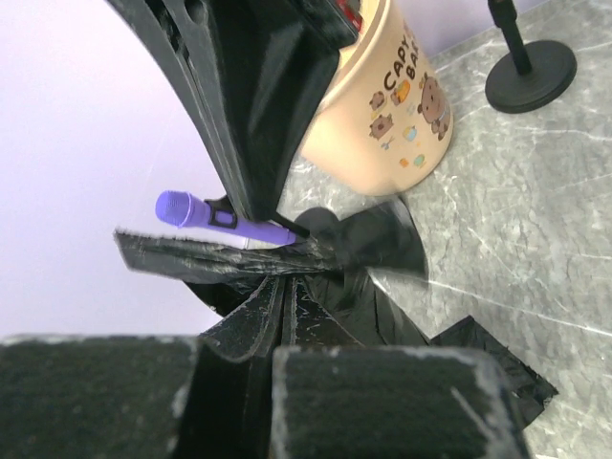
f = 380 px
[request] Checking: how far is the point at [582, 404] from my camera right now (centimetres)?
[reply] 35.0 centimetres.
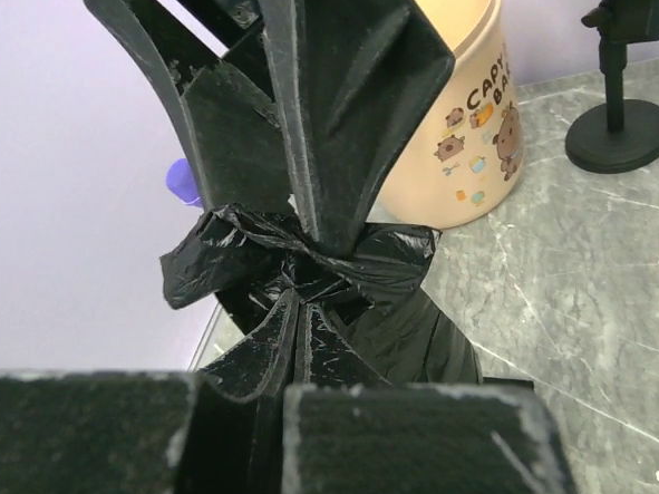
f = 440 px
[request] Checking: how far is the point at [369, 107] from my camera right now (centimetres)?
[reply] 13.6 centimetres.
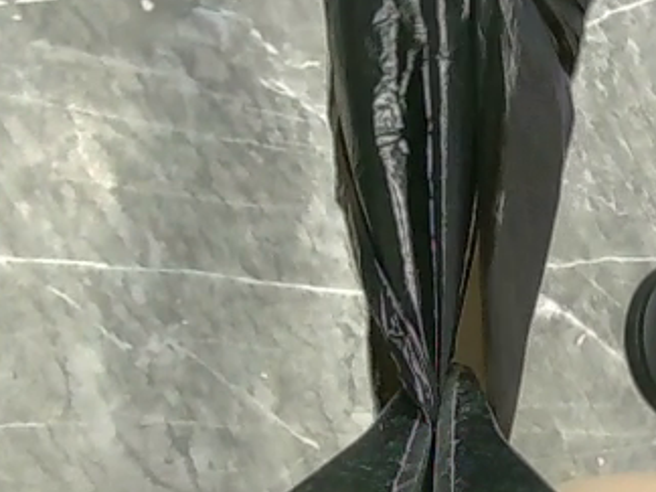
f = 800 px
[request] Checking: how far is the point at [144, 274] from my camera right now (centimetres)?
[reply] 41.2 centimetres.
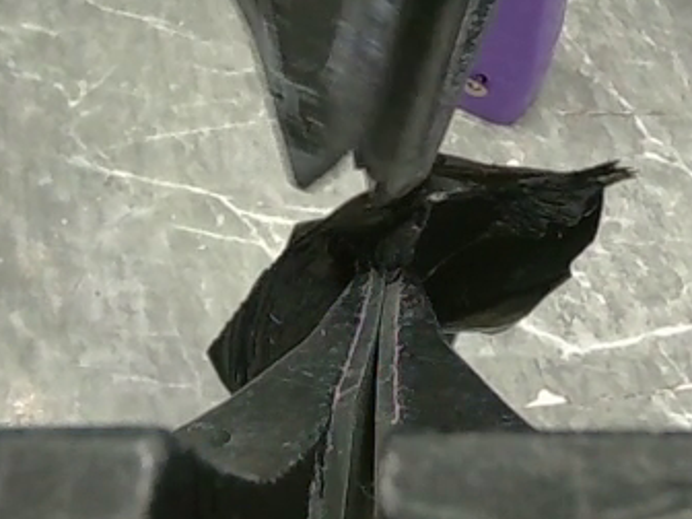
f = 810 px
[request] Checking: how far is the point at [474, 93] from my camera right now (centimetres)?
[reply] 59.2 centimetres.
